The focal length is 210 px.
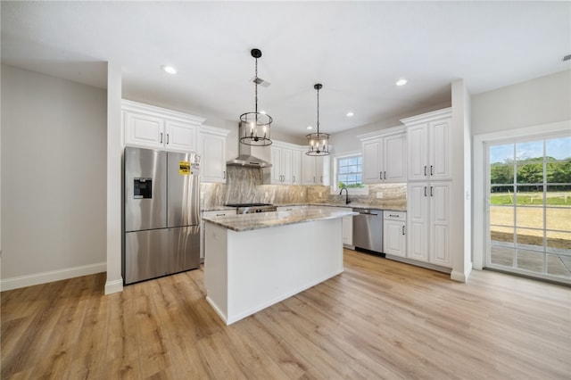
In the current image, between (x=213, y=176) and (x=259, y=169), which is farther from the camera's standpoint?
(x=259, y=169)

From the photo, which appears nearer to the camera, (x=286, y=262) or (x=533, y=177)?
(x=286, y=262)

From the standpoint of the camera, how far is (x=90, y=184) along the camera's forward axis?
3164 millimetres

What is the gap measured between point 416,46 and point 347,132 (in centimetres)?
311

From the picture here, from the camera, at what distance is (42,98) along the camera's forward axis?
9.37ft

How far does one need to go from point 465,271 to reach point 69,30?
210 inches

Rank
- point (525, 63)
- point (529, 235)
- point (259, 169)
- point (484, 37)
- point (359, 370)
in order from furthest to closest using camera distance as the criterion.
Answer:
1. point (259, 169)
2. point (529, 235)
3. point (525, 63)
4. point (484, 37)
5. point (359, 370)

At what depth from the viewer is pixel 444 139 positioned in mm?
3256

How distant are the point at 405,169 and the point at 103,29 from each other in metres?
4.46

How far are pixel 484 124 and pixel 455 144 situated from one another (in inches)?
31.2

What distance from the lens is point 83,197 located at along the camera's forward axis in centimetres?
312

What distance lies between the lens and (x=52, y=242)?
2908 millimetres

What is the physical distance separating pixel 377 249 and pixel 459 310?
1.87 m

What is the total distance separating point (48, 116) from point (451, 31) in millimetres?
4908

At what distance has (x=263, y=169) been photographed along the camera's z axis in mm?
5176

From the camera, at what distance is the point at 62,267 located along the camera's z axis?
296 cm

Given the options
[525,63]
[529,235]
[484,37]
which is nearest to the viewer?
[484,37]

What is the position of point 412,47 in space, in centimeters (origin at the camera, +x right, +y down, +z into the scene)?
(136, -152, 229)

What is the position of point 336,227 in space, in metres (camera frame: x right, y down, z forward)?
(0.75, 0.55, 3.12)

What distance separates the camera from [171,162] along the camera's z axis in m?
3.13

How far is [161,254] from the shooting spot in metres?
3.02

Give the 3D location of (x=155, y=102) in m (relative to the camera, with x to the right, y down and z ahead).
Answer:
(-2.28, -1.54, 3.75)

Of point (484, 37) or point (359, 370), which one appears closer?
point (359, 370)
